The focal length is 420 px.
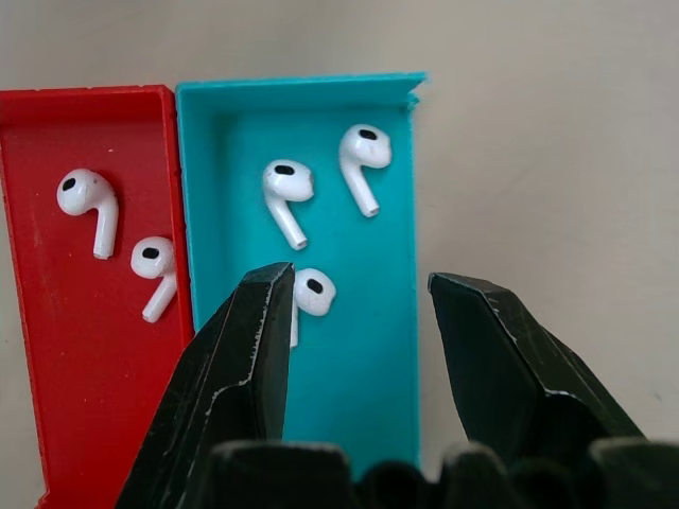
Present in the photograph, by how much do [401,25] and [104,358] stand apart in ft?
0.550

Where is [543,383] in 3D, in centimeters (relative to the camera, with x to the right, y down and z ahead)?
(3.1, 1.9, 6.1)

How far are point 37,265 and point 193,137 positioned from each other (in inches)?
3.29

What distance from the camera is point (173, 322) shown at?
0.532 feet

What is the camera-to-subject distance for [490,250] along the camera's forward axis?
0.152 meters

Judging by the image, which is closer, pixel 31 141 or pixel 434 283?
pixel 434 283

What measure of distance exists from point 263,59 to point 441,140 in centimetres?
7.0

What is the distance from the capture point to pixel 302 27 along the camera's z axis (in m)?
0.148

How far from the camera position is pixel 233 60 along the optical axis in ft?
0.487

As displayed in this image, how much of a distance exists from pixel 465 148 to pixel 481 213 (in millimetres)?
24

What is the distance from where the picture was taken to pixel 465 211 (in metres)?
0.152

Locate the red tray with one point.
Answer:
(74, 362)

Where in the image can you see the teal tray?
[387,351]

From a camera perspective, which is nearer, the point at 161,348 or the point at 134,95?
the point at 134,95

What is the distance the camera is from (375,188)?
0.505 ft

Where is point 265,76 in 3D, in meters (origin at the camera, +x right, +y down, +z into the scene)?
(-0.024, -0.064, 0.150)

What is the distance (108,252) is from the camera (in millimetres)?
155

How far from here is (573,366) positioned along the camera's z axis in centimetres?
6.4
